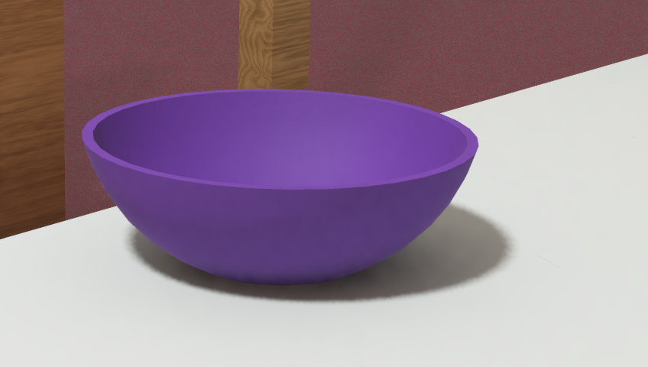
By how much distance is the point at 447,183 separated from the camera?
48.1cm

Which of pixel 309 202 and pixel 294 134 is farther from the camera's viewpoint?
pixel 294 134

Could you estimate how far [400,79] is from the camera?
4131 mm

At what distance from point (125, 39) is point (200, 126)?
3948 millimetres

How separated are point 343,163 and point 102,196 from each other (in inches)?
104.93

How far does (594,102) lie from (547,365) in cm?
27.9

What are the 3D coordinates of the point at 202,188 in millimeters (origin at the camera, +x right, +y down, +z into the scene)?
(-30, 1, 459)

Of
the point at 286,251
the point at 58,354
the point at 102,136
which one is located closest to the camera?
the point at 58,354

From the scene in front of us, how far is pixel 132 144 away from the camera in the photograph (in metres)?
0.529

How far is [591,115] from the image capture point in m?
0.688

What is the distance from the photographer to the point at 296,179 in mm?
549

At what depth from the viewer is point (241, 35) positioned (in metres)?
3.038

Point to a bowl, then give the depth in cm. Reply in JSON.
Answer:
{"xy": [279, 154], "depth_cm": 55.3}

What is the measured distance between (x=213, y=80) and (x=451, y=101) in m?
0.528

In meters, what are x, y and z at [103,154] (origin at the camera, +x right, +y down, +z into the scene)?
(-0.057, -0.007, 0.481)

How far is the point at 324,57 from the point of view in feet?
14.188

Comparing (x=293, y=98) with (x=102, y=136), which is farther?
(x=293, y=98)

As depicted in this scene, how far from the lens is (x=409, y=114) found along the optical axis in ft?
1.775
